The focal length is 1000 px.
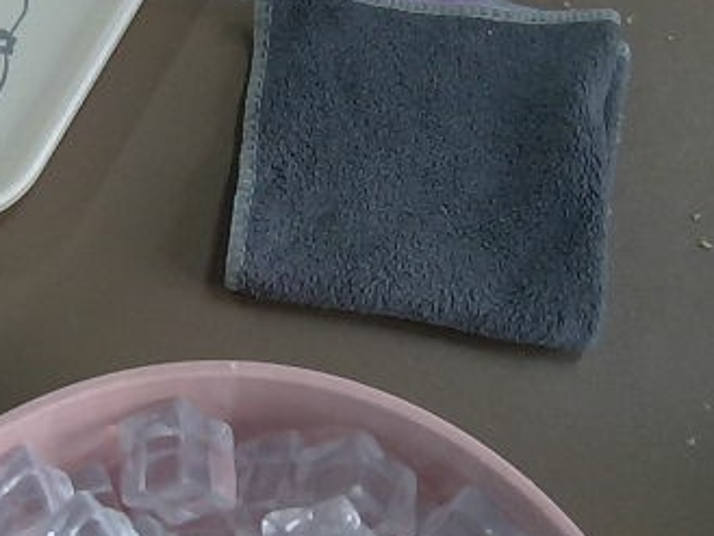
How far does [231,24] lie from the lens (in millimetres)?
365

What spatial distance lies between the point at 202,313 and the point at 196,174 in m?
0.050

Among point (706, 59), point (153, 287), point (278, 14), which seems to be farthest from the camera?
point (706, 59)

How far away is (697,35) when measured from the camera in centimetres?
38.3

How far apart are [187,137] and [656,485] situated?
0.629 feet

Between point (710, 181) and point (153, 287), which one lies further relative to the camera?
point (710, 181)

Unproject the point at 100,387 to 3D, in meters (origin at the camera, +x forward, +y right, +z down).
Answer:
(0.219, -0.057, 0.027)

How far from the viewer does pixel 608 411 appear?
13.10 inches

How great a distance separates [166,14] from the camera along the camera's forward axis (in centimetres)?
36.4

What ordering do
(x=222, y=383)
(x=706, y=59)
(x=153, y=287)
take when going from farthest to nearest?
1. (x=706, y=59)
2. (x=153, y=287)
3. (x=222, y=383)

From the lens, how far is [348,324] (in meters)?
0.332

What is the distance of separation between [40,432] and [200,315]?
109 mm

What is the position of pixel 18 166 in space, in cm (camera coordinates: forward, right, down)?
(33.3, -11.5, -3.5)

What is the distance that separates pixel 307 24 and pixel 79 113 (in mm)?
86

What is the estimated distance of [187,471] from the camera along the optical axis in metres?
0.234

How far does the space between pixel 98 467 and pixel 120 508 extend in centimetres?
1.2

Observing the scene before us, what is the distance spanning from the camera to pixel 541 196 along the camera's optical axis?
34.0 cm

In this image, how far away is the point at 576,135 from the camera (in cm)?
34.3

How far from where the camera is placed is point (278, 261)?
0.323 m

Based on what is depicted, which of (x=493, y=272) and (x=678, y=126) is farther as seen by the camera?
(x=678, y=126)

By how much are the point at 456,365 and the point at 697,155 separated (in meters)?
0.116

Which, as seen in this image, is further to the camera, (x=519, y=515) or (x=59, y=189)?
(x=59, y=189)

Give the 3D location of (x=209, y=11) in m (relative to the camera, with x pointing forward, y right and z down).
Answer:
(0.366, -0.054, -0.094)
